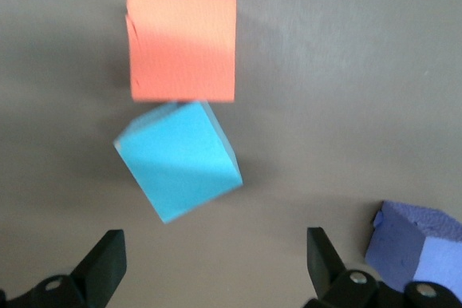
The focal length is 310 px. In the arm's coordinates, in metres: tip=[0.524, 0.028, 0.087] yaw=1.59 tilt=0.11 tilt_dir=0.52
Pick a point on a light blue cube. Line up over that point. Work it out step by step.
Light blue cube: pixel (178, 159)
Going straight down, the gripper lands at: (216, 200)
Offset right in the picture ≈ -0.022 m
Offset up in the picture ≈ 0.029 m
Picture right, in the arm's axes = (cos(yaw), sin(yaw)) = (cos(1.59), sin(1.59)) = (-0.019, 1.000)
Picture up, in the arm's axes = (-sin(yaw), cos(yaw)) = (-1.000, -0.019)
Move = offset right × picture right + offset up × picture up = -0.022 × (-0.019, 1.000) + 0.029 × (-1.000, -0.019) = (-0.029, -0.023) m
New position = tip + move = (0.524, 0.028) + (-0.029, -0.023) = (0.495, 0.005) m
Distance to move = √((-0.029)² + (-0.023)²) = 0.037 m
Already lined up (within 0.02 m)? 0.037 ≥ 0.02, so no
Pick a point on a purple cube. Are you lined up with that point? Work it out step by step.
Purple cube: pixel (426, 254)
Going straight down, the gripper lands at: (216, 200)
Offset right in the picture ≈ 0.150 m
Offset up in the picture ≈ -0.051 m
Picture right, in the arm's axes = (cos(yaw), sin(yaw)) = (cos(1.59), sin(1.59)) = (-0.019, 1.000)
Picture up, in the arm's axes = (-sin(yaw), cos(yaw)) = (-1.000, -0.019)
Move = offset right × picture right + offset up × picture up = 0.150 × (-0.019, 1.000) + (-0.051) × (-1.000, -0.019) = (0.048, 0.151) m
New position = tip + move = (0.524, 0.028) + (0.048, 0.151) = (0.572, 0.179) m
Distance to move = √(0.048² + 0.151²) = 0.158 m
Lined up (within 0.02 m)? 0.158 ≥ 0.02, so no
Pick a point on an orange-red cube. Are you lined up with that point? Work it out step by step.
Orange-red cube: pixel (183, 56)
Going straight down, the gripper lands at: (216, 200)
Offset right in the picture ≈ -0.016 m
Offset up in the picture ≈ 0.091 m
Picture right, in the arm's axes = (cos(yaw), sin(yaw)) = (cos(1.59), sin(1.59)) = (-0.019, 1.000)
Picture up, in the arm's axes = (-sin(yaw), cos(yaw)) = (-1.000, -0.019)
Move = offset right × picture right + offset up × picture up = -0.016 × (-0.019, 1.000) + 0.091 × (-1.000, -0.019) = (-0.091, -0.018) m
New position = tip + move = (0.524, 0.028) + (-0.091, -0.018) = (0.433, 0.010) m
Distance to move = √((-0.091)² + (-0.018)²) = 0.093 m
Lined up (within 0.02 m)? 0.093 ≥ 0.02, so no
